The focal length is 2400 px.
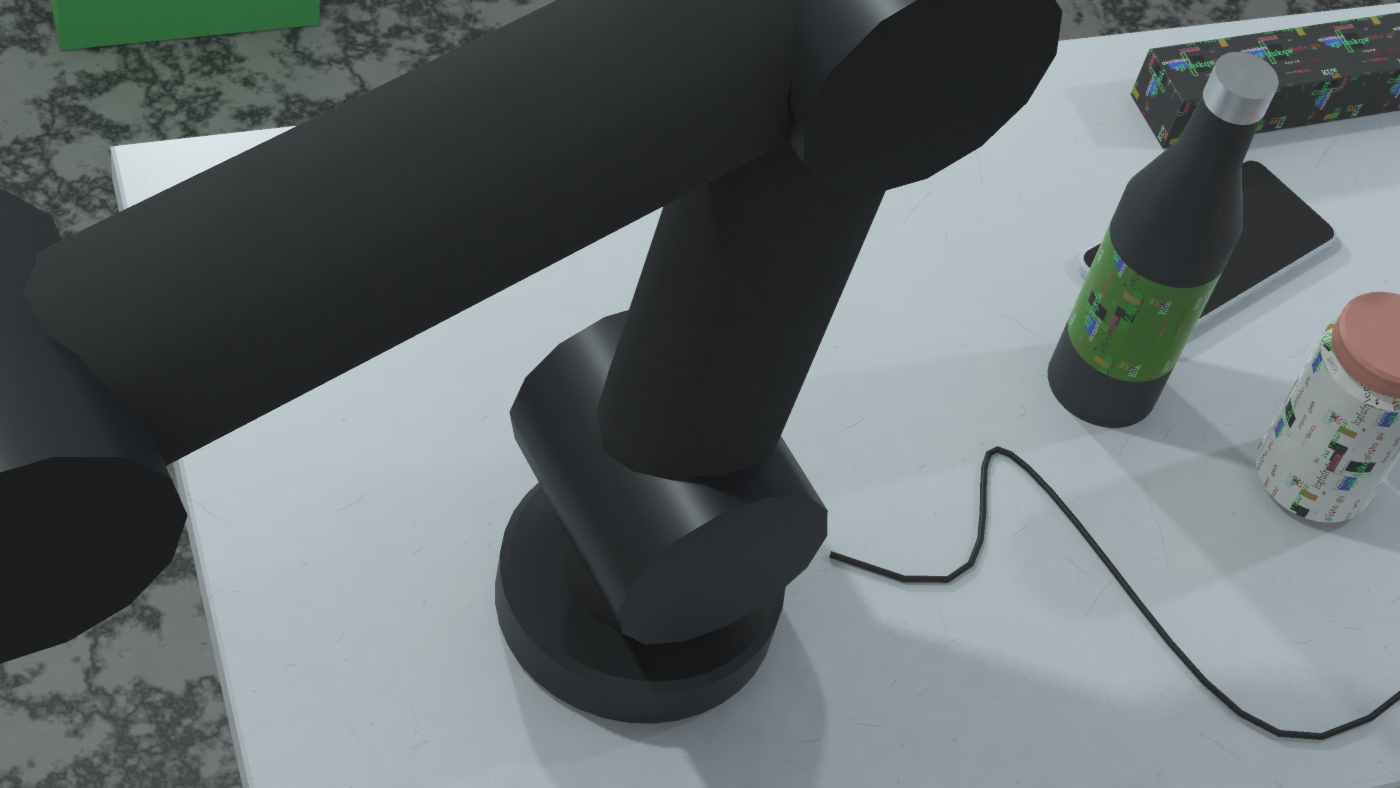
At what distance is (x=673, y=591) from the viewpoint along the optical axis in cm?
102.5

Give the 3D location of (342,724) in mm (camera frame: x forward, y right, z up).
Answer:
(1082, -161, -149)

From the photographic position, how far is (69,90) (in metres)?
2.545

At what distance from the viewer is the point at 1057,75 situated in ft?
4.644

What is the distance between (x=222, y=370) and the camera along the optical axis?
74.0 centimetres

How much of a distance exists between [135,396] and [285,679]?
1.262 ft

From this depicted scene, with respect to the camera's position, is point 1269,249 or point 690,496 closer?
point 690,496

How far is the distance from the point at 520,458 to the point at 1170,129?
447 mm

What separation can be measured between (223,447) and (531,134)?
0.446 meters

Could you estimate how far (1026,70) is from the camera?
0.840 meters

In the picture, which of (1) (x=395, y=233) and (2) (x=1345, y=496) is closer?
(1) (x=395, y=233)

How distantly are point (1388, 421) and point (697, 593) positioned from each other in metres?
0.366

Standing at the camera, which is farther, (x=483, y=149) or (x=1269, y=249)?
(x=1269, y=249)

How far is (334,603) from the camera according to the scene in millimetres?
1120

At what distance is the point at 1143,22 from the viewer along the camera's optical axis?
2.877 metres

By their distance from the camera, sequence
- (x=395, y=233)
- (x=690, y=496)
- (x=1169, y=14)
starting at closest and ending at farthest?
(x=395, y=233) < (x=690, y=496) < (x=1169, y=14)

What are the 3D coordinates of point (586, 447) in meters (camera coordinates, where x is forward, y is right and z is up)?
(1.025, -0.049, -0.023)

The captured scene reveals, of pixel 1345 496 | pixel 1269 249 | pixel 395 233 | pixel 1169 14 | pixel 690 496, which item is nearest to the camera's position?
pixel 395 233

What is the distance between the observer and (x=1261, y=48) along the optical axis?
139.9 centimetres

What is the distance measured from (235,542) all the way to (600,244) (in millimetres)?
268

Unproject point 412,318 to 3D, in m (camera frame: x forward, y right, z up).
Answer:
(0.771, -0.092, 0.024)

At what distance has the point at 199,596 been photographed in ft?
7.201

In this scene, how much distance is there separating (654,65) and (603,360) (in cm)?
27.0
